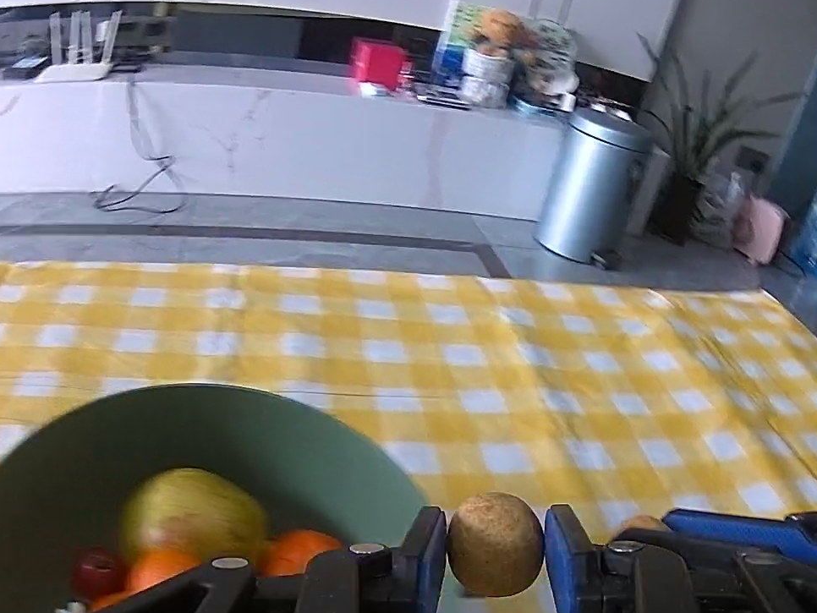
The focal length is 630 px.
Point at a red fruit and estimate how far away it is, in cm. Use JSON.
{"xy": [98, 572], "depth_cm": 22.4}
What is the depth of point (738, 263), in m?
2.20
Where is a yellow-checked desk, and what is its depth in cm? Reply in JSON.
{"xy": [584, 382], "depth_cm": 51.2}
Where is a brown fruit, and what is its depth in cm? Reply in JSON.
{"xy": [496, 544], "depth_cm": 14.3}
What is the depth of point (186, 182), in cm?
148.1
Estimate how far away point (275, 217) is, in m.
1.52
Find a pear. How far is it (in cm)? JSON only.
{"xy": [191, 513], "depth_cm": 23.8}
